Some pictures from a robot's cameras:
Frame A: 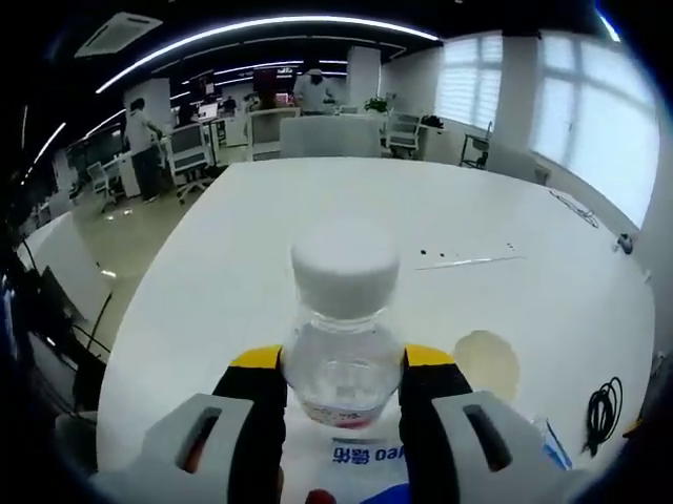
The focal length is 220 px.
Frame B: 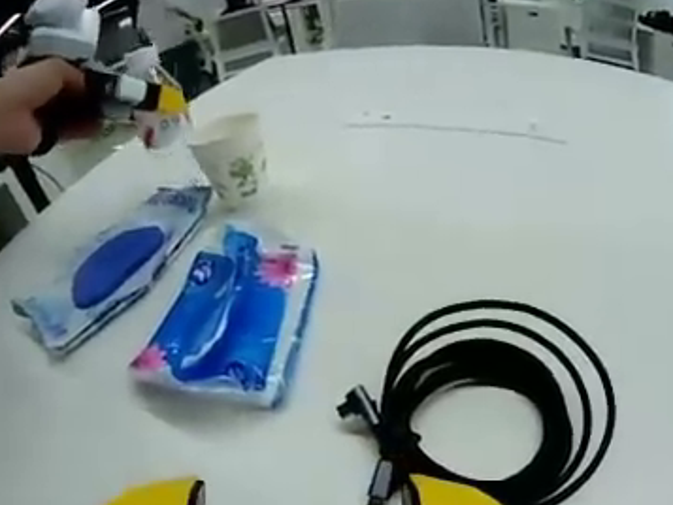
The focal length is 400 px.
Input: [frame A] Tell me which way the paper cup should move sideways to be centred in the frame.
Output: Left
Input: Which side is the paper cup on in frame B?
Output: Left
